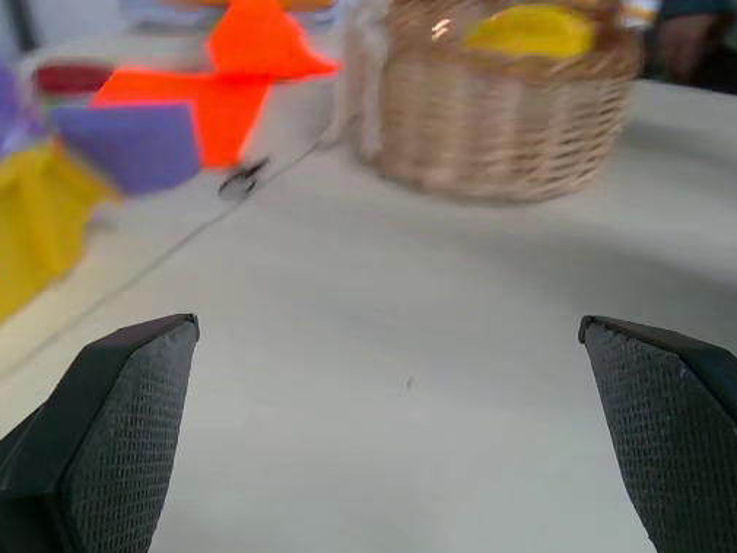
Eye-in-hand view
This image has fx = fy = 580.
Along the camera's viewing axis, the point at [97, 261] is 12.7 in out.
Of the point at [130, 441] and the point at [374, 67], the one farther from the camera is the point at [374, 67].
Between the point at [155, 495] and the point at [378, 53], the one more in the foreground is the point at [155, 495].
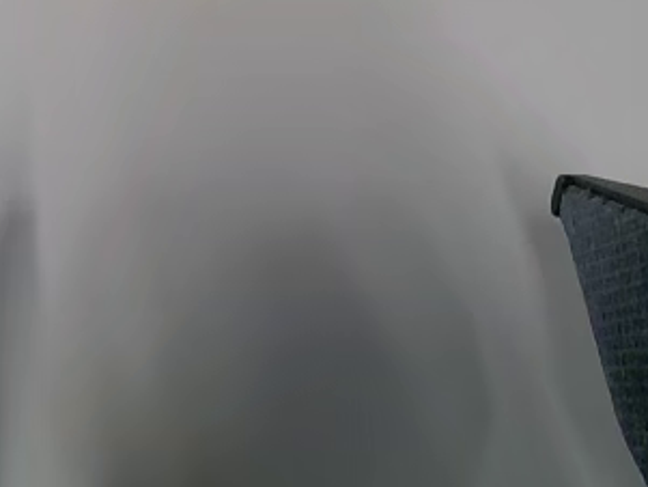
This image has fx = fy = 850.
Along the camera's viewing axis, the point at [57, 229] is 4.4 in out.
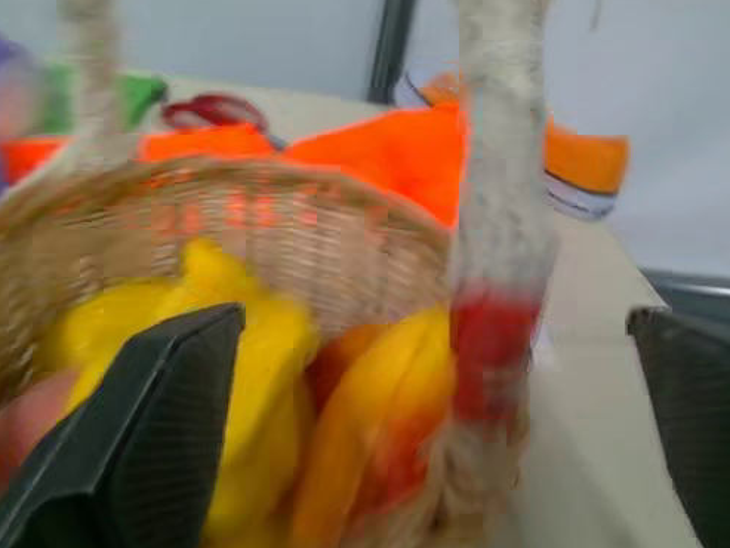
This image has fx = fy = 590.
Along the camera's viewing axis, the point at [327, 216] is 10.9 in out.
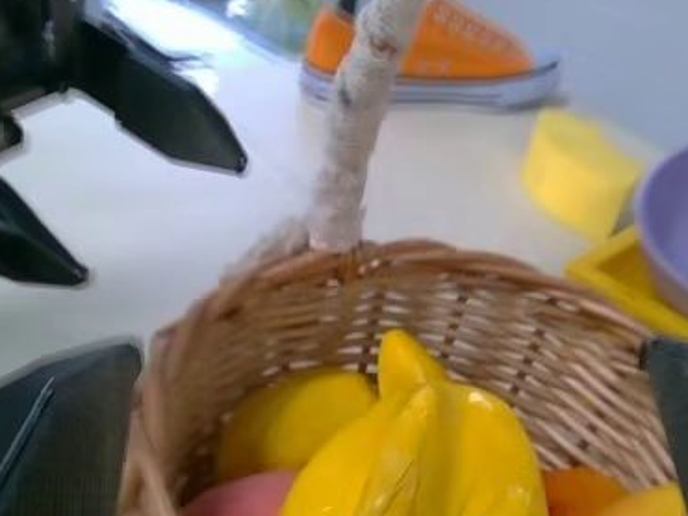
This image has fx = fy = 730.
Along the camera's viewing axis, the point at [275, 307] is 10.6 in out.
